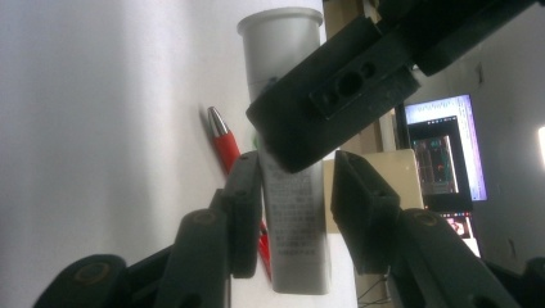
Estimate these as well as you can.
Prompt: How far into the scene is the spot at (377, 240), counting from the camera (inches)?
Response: 2.8 in

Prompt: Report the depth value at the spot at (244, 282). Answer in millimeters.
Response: 175 mm

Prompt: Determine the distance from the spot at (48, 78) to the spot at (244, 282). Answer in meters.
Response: 0.147 m

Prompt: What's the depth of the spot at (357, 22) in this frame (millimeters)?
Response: 67 mm

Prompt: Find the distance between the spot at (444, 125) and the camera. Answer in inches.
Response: 69.1 in

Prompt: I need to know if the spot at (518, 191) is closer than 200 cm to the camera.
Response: nope

